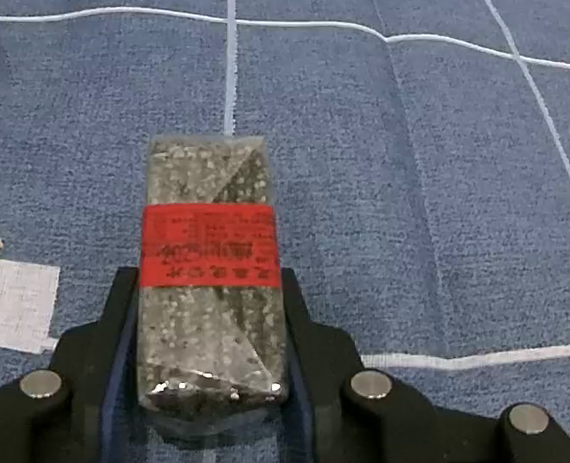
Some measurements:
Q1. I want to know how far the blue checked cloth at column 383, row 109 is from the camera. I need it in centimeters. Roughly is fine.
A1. 17

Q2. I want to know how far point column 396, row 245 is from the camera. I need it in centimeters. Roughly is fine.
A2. 15

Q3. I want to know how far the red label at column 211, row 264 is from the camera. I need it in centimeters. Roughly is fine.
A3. 10

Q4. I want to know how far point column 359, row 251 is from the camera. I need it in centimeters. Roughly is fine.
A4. 14

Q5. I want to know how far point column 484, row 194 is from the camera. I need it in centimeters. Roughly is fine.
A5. 16

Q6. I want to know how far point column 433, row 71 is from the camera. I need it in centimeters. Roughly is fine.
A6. 19

